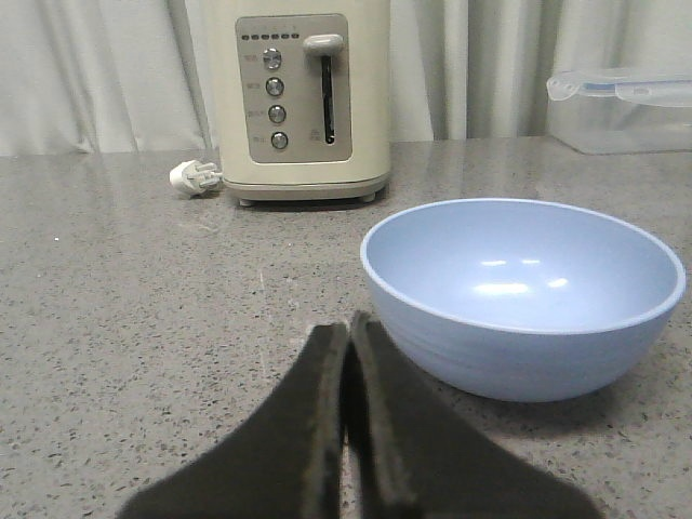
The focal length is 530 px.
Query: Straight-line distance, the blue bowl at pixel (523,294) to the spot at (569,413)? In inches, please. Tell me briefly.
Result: roughly 3.2 in
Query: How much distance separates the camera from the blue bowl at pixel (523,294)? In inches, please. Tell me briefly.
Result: Estimated at 11.4 in.
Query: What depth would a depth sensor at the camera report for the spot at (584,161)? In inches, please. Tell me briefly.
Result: Roughly 22.0 in from the viewpoint.
